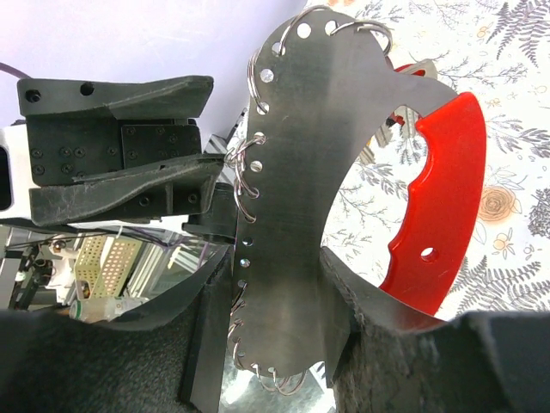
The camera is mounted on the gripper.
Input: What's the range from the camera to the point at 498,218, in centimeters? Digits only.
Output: 34.9
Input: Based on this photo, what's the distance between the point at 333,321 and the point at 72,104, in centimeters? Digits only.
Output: 18.4
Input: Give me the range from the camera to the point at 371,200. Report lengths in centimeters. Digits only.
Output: 46.0
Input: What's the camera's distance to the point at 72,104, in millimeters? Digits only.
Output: 187
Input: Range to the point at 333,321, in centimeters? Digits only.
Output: 9.6
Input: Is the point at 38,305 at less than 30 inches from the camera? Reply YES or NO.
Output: NO
